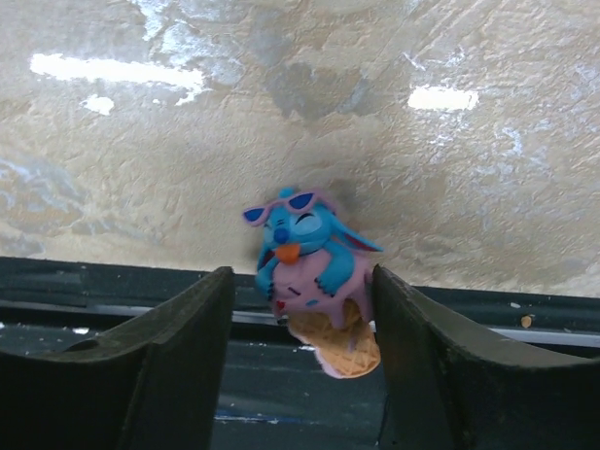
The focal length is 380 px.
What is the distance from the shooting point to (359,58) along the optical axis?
0.12 meters

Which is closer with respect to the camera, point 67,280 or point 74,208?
point 74,208

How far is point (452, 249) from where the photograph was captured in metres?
0.16

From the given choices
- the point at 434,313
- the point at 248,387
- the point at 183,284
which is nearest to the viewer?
the point at 434,313

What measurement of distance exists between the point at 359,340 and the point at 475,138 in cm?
8.2

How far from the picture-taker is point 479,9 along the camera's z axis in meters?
0.11

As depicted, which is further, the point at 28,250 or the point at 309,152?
the point at 28,250

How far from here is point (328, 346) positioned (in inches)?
5.34

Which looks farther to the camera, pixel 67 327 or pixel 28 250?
pixel 67 327

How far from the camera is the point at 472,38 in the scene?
0.11 metres

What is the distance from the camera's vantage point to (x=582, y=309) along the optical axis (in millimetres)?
174

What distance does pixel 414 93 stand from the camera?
0.402 ft

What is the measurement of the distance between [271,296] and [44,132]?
10.0 centimetres

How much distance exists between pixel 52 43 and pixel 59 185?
5.3 cm

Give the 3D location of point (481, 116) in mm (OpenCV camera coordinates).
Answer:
(60, -36, 125)

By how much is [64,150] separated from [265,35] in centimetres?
8.5

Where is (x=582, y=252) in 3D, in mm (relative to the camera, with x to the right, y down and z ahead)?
(116, 11, 153)

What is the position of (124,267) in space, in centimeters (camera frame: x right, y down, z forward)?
(-7.8, 1.9, 17.1)

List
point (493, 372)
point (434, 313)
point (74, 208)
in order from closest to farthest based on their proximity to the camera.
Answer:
point (493, 372)
point (434, 313)
point (74, 208)

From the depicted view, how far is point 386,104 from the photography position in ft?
0.41

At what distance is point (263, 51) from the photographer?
4.65 inches

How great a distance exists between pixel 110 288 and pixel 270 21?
13.6 cm

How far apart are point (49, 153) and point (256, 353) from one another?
127 mm
